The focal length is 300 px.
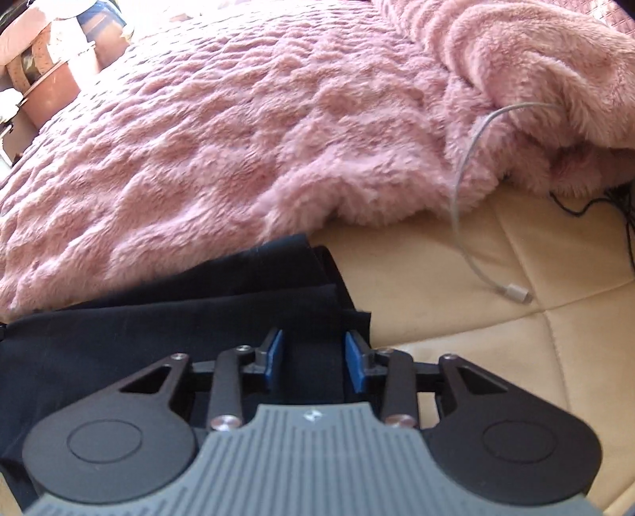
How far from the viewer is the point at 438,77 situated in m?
0.25

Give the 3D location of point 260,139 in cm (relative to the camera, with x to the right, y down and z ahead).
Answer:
(-5.0, -11.7, 25.3)

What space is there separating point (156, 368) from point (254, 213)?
15.3 centimetres

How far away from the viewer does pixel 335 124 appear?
236mm

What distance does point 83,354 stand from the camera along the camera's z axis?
0.531 ft

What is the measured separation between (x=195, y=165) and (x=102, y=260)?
0.12m

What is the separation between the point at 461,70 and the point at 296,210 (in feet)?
0.73

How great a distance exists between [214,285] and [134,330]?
66mm

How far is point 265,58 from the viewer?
0.37 m

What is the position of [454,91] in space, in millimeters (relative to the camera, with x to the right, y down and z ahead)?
(130, -162, 219)

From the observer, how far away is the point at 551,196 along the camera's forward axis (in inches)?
8.35

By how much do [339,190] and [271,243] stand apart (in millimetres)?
59

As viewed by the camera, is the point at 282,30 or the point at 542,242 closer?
the point at 542,242

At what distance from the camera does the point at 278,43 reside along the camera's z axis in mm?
446

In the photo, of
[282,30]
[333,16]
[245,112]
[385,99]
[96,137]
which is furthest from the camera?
[333,16]

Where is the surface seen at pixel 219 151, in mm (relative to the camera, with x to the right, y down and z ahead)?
(-86, -104, 247)

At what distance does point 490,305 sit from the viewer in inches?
6.85

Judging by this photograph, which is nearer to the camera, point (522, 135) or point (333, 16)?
point (522, 135)

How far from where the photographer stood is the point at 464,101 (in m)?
0.20

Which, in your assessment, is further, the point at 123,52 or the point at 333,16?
the point at 123,52

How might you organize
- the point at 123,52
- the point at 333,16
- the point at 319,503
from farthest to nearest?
the point at 123,52, the point at 333,16, the point at 319,503

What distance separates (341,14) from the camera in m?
0.62

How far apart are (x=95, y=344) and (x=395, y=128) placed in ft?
0.93
